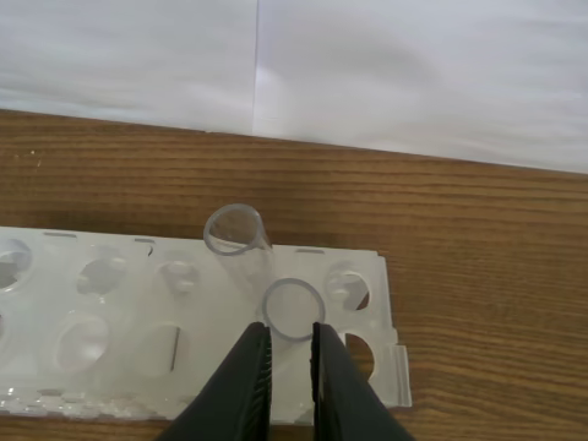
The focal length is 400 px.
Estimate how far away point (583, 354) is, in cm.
23.7
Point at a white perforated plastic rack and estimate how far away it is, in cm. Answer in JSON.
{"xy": [126, 310], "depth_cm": 13.6}
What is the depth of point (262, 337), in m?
0.091
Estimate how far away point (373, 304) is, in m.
0.142
